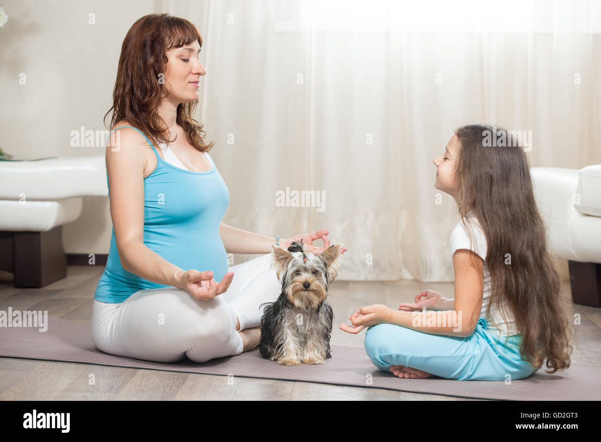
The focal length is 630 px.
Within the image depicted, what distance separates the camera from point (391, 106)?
138 inches

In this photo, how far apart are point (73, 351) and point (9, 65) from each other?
2.36 m

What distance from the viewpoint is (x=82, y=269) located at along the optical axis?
3.72 m

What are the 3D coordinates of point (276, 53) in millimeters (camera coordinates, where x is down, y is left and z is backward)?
(-937, 133, -3547)

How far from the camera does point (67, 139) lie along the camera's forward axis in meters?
3.84

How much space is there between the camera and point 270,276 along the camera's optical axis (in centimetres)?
227

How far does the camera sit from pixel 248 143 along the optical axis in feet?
11.8

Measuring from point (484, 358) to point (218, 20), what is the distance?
2.48 metres

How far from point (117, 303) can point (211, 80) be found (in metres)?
1.83

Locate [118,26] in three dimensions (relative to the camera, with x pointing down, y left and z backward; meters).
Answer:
(-1.15, 1.07, -3.74)

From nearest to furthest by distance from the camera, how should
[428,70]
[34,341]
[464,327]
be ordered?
[464,327]
[34,341]
[428,70]

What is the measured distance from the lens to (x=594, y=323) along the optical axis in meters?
2.55

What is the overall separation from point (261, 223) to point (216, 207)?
4.97 ft

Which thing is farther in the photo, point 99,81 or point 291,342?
point 99,81

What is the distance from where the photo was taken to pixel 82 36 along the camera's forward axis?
12.3ft

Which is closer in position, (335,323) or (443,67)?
(335,323)

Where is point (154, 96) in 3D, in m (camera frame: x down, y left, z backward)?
(-0.40, 0.47, -2.02)

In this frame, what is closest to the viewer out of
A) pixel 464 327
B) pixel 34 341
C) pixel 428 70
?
pixel 464 327

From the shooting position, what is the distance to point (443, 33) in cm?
345

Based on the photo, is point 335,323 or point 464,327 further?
point 335,323

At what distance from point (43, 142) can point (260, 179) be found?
138cm

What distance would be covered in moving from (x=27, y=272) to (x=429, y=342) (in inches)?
88.8
